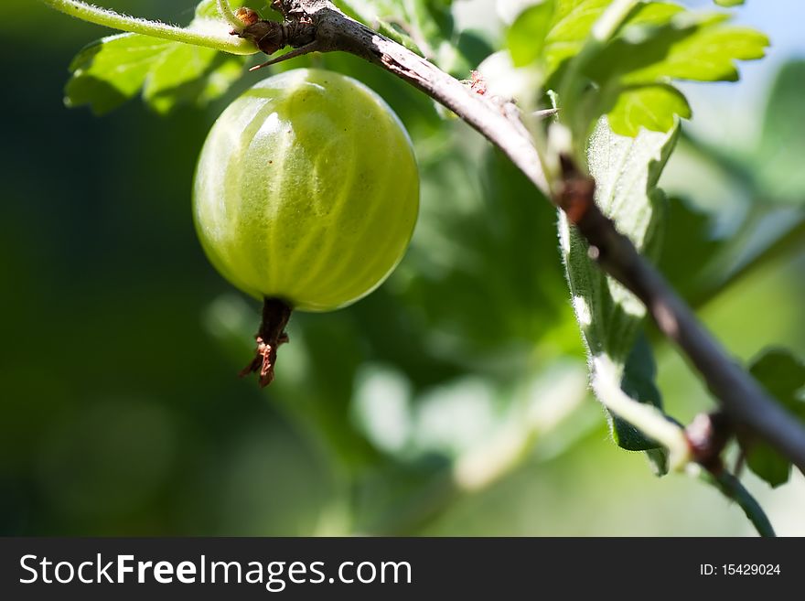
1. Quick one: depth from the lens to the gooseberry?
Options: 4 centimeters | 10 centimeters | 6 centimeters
10 centimeters
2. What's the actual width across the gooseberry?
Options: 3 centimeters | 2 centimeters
2 centimeters
